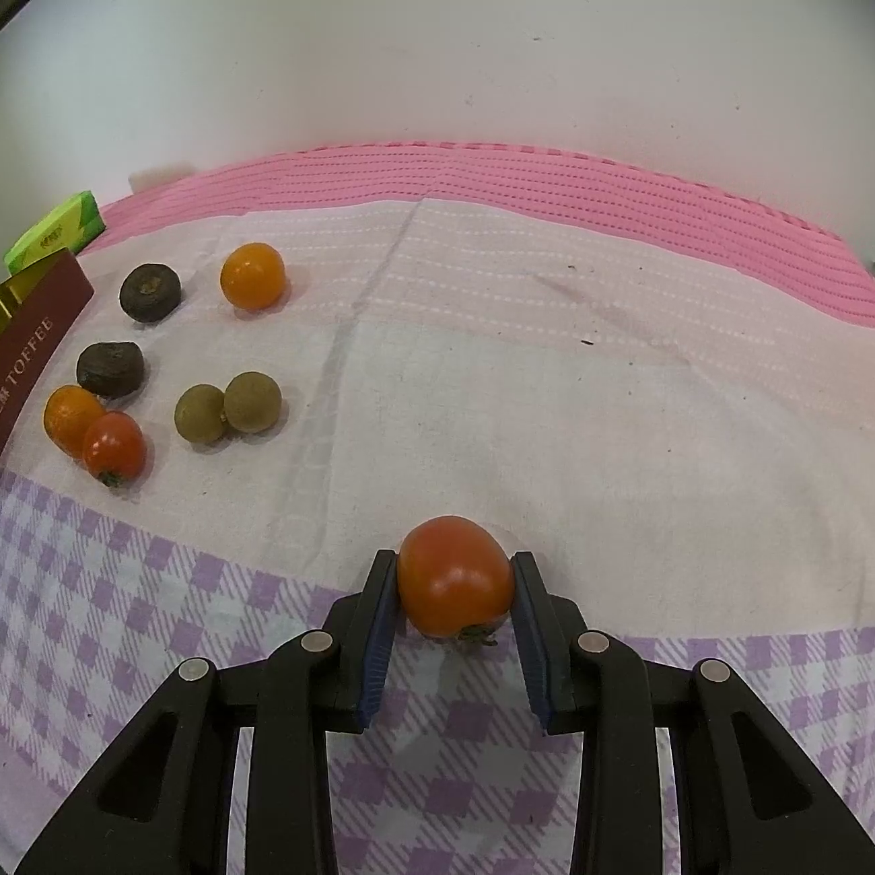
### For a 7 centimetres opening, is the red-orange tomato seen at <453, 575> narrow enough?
yes

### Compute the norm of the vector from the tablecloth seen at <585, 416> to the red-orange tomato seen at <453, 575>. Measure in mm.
Just about 89 millimetres.

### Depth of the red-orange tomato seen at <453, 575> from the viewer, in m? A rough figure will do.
About 0.10 metres.

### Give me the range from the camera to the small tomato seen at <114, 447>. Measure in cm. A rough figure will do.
Looks like 13 centimetres.

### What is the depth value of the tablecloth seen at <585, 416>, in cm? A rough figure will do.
It's 16 centimetres away.

